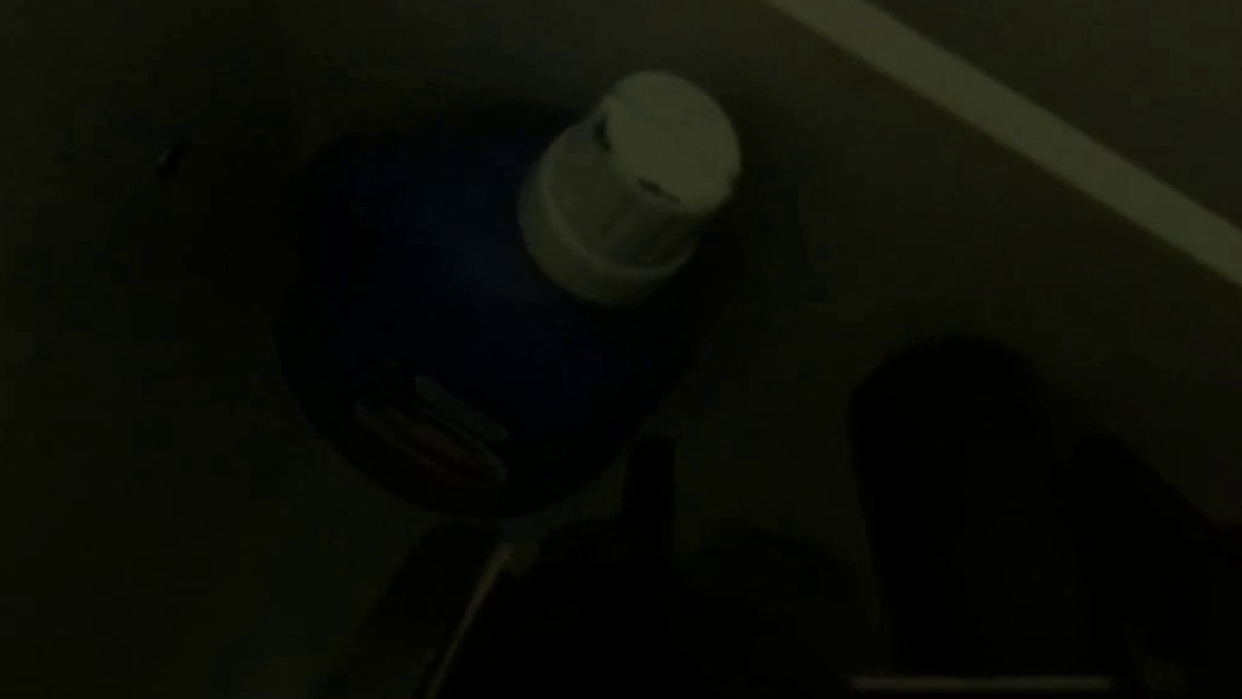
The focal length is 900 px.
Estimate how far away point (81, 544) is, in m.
0.196
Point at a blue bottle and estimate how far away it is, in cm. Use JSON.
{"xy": [487, 337], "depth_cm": 13.7}
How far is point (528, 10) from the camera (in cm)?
12.8
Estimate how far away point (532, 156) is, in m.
0.135
